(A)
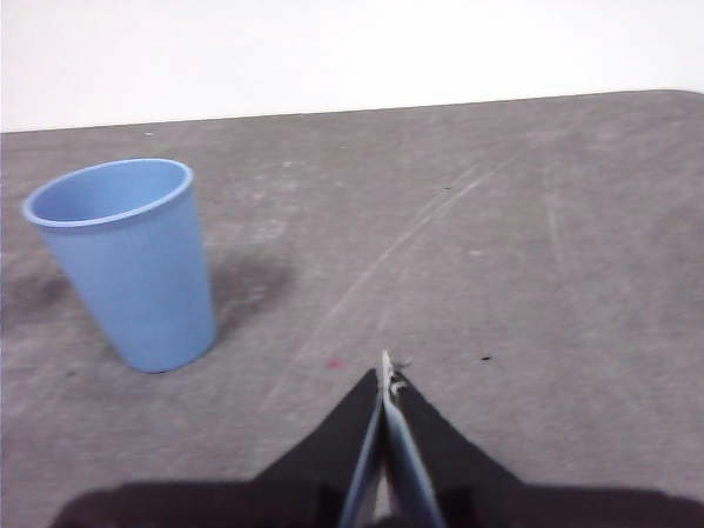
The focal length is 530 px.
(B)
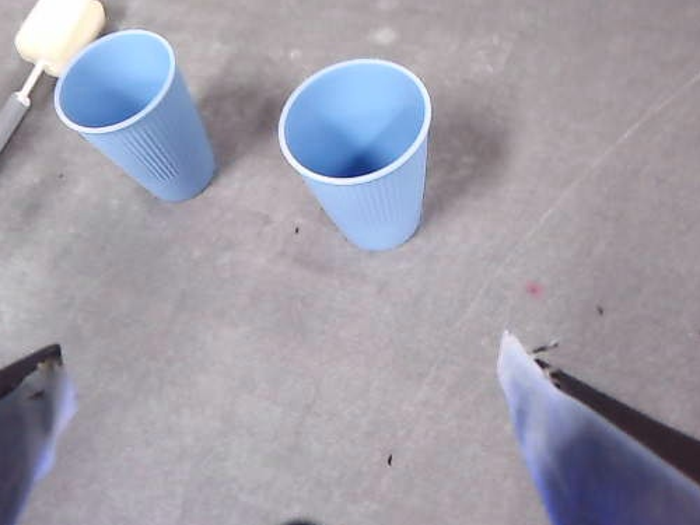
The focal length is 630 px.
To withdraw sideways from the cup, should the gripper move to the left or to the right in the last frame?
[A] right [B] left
A

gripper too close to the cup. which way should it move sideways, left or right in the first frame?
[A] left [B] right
B

